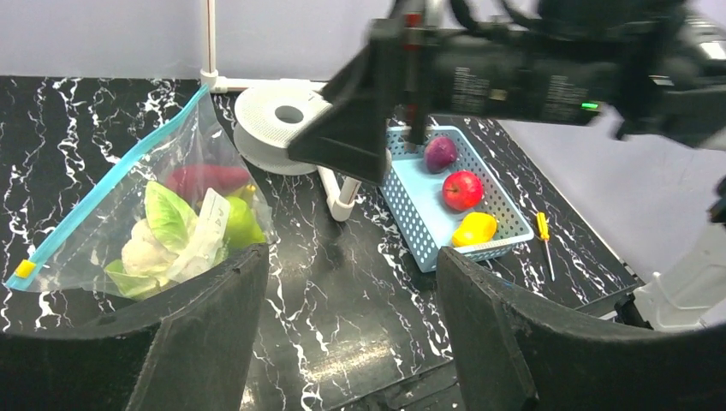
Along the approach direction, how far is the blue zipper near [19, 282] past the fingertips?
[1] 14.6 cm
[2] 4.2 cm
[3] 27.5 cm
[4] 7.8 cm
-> [4]
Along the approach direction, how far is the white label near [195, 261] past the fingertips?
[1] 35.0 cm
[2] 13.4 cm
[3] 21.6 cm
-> [2]
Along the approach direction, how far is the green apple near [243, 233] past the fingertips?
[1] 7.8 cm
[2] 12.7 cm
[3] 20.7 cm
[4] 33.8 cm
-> [3]
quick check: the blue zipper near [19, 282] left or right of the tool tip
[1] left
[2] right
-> [1]
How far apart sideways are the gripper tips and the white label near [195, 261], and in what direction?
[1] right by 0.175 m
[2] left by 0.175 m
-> [2]
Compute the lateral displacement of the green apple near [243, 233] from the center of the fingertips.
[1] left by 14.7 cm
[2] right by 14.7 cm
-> [1]
